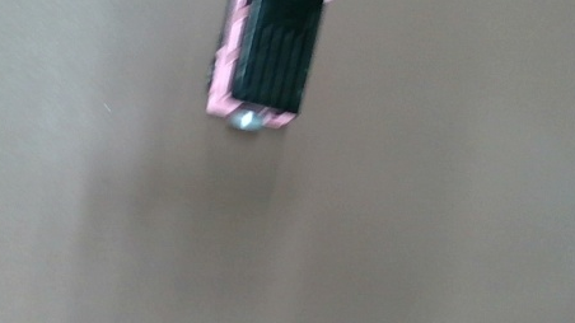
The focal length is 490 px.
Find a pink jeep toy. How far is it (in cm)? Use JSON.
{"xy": [258, 71], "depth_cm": 26.6}
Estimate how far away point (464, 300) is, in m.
0.349
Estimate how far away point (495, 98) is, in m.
0.326
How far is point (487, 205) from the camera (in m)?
0.338
